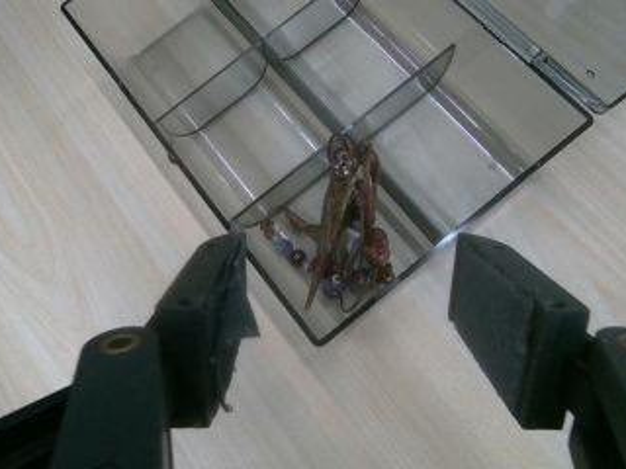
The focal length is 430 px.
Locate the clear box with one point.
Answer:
(192, 176)

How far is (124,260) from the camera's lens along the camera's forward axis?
0.664ft

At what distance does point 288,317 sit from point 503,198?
108mm

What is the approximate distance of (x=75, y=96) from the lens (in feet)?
0.743

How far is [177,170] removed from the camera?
20.9 centimetres

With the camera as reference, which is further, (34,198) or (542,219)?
(34,198)

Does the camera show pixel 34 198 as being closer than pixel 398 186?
No

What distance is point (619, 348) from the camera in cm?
6.3

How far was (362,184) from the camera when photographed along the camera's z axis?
0.491 ft

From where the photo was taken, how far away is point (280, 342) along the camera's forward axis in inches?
7.29

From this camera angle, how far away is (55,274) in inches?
8.09

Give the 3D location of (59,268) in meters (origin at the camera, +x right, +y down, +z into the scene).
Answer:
(-0.124, 0.017, 0.206)

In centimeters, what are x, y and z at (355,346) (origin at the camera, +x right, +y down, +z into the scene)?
(1.8, 4.8, 18.1)

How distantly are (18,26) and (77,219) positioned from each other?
12.8cm

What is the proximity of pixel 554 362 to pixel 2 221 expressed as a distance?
0.248m

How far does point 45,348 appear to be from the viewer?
7.80 inches

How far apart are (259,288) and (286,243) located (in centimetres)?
2.4
